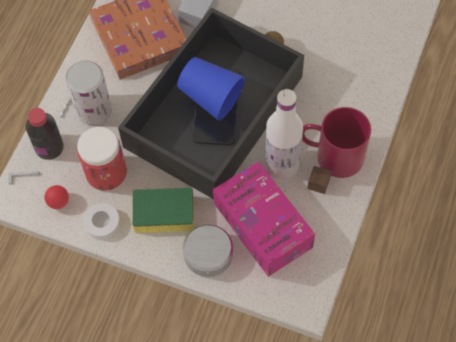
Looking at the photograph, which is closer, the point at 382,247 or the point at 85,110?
the point at 85,110

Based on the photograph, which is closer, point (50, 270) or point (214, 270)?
point (214, 270)

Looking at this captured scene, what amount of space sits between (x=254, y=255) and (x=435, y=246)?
115.7 centimetres

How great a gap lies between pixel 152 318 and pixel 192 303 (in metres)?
0.114

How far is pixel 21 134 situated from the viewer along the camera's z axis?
2820mm

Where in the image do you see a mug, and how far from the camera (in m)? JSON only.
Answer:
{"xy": [343, 135], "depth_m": 1.717}

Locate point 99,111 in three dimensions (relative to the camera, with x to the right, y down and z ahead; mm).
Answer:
(-230, -106, 1705)

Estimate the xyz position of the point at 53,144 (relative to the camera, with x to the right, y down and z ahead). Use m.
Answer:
(-0.307, -0.047, 1.675)

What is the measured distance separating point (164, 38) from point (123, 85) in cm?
11.9

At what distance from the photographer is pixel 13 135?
2819 millimetres

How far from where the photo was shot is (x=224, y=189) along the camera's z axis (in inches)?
63.56

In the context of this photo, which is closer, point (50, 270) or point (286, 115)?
point (286, 115)

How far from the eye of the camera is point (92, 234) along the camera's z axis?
5.348 feet

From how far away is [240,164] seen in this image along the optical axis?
5.577 feet

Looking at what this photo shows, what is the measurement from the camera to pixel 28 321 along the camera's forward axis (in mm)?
2563

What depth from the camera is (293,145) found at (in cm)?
158.4

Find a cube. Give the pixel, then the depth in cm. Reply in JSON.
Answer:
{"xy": [319, 179], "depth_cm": 165.1}

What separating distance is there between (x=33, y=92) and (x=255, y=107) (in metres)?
1.304

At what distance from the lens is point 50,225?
1658 millimetres
